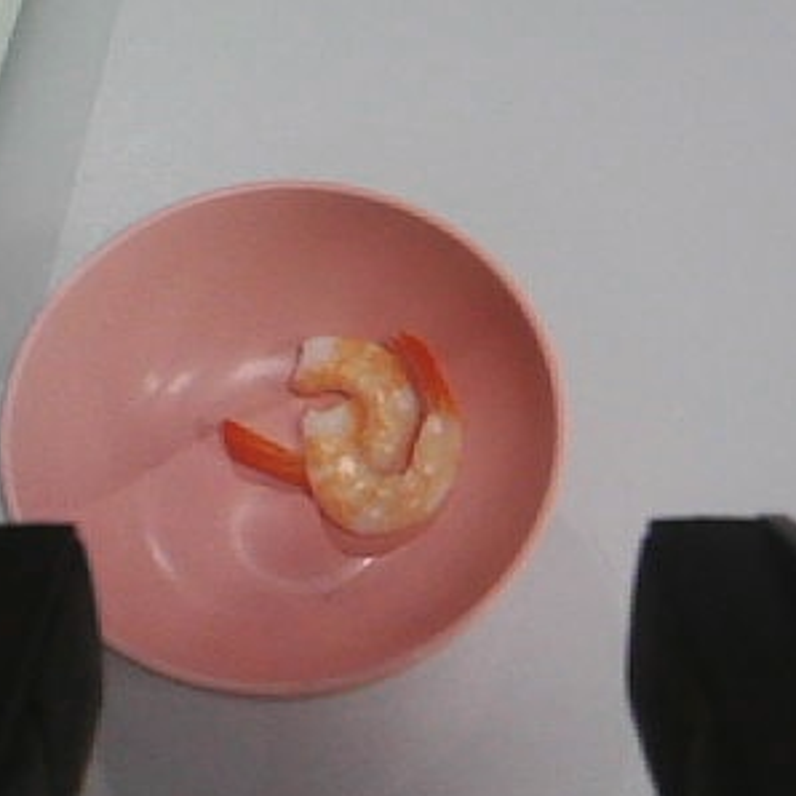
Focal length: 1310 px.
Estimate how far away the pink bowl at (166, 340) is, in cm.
33.1
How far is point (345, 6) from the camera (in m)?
0.464
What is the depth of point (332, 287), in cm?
36.2
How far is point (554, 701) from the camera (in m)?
0.332
